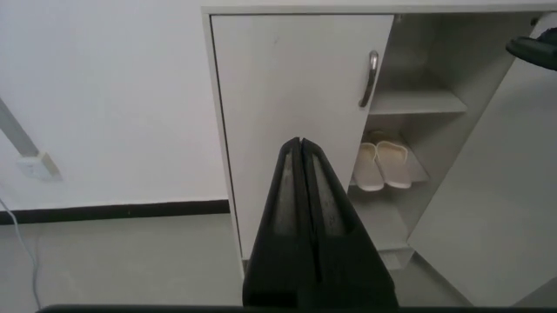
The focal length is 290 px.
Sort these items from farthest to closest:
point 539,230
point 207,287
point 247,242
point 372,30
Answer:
1. point 207,287
2. point 247,242
3. point 539,230
4. point 372,30

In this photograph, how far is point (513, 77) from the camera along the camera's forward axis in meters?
0.464

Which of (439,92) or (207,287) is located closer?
(439,92)

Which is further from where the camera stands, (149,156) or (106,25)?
(149,156)

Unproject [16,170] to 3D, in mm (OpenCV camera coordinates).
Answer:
(-774, 32, 839)

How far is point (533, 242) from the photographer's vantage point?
1.709 ft

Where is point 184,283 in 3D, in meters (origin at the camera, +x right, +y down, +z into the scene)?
(-0.281, 0.378, 0.863)

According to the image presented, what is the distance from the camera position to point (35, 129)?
2.474ft

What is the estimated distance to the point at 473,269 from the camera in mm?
651

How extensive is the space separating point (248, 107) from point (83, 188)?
76.7 centimetres

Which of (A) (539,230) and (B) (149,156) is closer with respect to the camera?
(A) (539,230)

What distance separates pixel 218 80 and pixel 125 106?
0.457 metres

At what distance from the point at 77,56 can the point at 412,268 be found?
110.9cm

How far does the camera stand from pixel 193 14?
0.602m

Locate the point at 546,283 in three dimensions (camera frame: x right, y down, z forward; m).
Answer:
(0.505, 0.231, 0.528)

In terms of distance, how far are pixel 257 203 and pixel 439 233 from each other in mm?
468

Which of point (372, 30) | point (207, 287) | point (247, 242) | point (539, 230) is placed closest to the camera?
point (372, 30)

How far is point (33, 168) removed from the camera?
81.0 centimetres

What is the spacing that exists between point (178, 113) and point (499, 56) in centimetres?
70.6

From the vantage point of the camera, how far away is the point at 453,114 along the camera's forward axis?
2.033 ft

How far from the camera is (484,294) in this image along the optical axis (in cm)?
64.8

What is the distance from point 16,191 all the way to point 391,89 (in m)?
1.138

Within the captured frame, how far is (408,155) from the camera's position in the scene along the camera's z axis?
2.557ft
